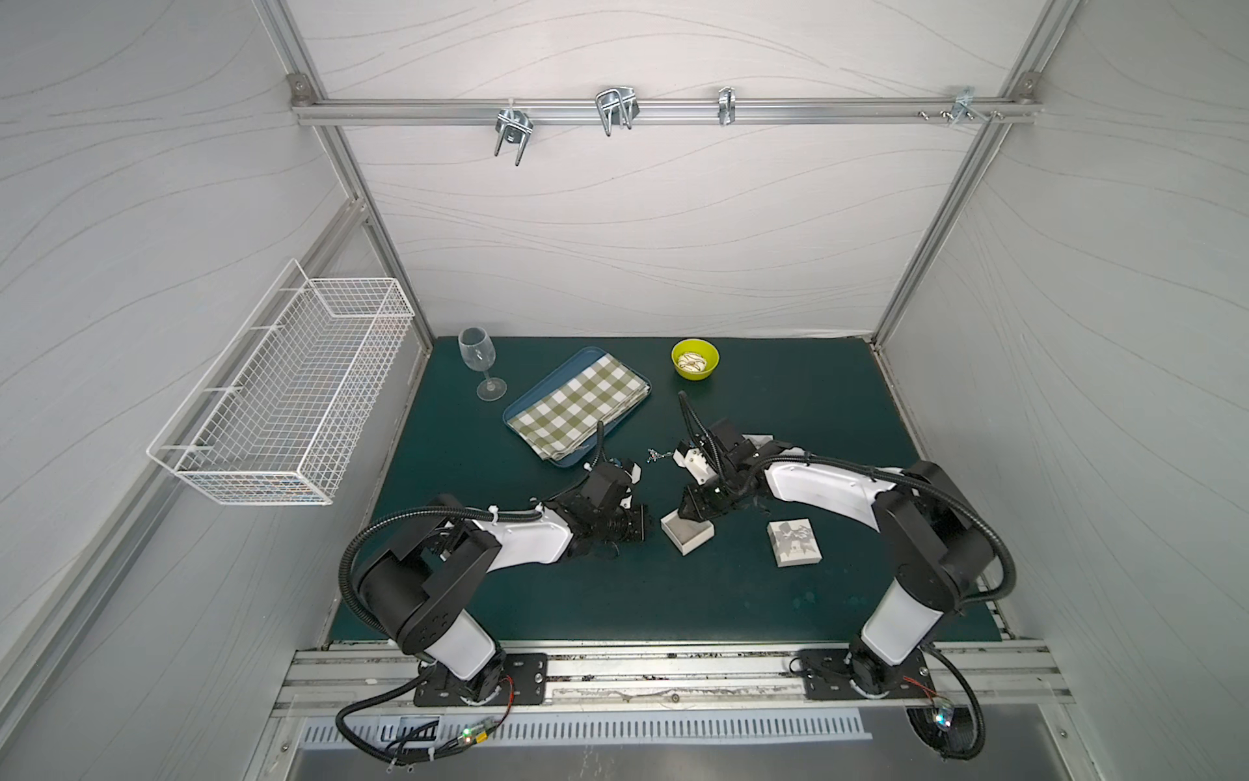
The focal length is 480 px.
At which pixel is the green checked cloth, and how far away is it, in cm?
(568, 417), 107.7 cm
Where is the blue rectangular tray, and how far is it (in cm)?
(554, 383), 114.1 cm
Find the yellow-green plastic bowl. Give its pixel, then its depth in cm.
(709, 351), 116.2 cm
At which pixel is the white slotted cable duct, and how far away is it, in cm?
(399, 733), 73.1 cm
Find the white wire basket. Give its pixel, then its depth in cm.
(283, 413), 70.0 cm
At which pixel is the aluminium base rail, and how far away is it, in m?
(317, 682), 0.764 m
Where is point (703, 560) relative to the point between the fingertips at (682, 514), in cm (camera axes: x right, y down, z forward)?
3.6, 7.9, -2.5
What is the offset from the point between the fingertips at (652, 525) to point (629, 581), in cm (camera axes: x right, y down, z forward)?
-4.4, 8.5, -5.2
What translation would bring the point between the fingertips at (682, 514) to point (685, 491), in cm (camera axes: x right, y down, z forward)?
-0.4, -6.6, -9.3
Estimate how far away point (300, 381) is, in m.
0.735
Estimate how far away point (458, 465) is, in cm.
101.6
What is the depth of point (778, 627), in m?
0.806
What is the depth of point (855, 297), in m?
1.174
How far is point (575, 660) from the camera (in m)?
0.784
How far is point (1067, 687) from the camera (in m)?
0.755
